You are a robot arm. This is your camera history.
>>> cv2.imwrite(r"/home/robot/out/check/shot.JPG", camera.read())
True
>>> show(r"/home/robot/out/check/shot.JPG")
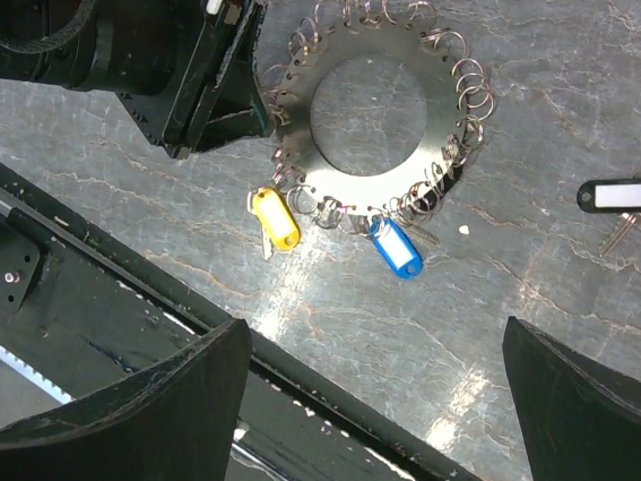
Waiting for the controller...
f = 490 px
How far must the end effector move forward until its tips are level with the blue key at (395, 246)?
15.5 cm
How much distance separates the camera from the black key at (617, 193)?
31.5 cm
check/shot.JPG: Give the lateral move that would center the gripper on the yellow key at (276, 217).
left 7.6 cm
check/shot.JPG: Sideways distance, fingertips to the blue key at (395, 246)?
right 1.2 cm
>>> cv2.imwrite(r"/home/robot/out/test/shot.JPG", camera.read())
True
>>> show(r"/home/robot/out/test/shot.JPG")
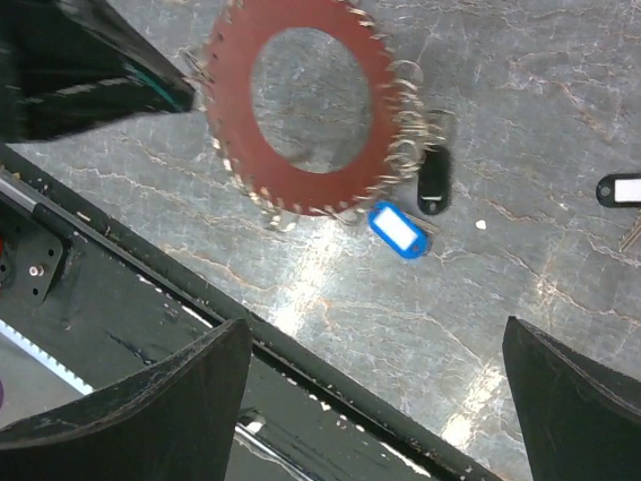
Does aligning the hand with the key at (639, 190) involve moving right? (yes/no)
yes
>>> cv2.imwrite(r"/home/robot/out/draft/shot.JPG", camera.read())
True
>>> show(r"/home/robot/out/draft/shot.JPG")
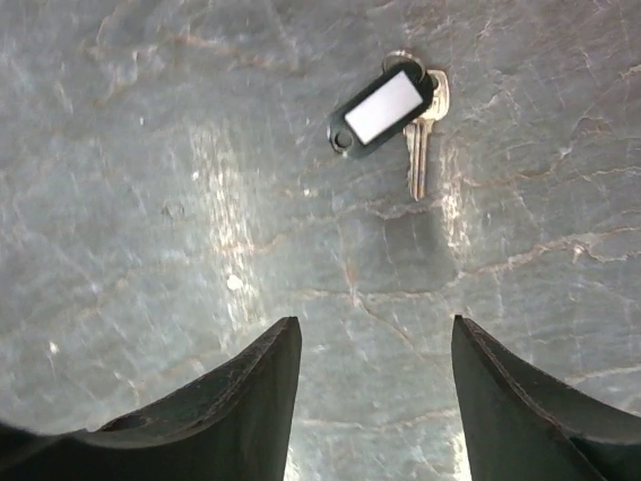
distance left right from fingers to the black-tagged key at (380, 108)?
right 0.2 cm
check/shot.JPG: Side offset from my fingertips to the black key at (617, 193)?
right 15.6 cm
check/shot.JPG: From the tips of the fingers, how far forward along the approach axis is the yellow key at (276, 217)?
18.2 cm
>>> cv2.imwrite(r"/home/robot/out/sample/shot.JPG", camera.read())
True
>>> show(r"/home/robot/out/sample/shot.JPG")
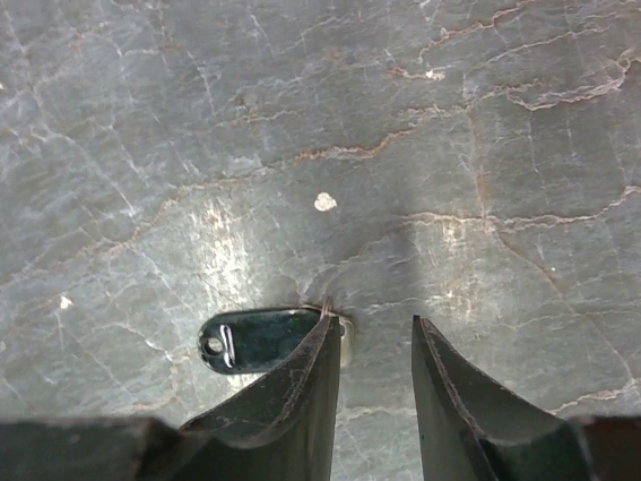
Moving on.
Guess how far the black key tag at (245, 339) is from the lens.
17.0 cm
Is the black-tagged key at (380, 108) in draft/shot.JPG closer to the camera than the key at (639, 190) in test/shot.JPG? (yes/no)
yes
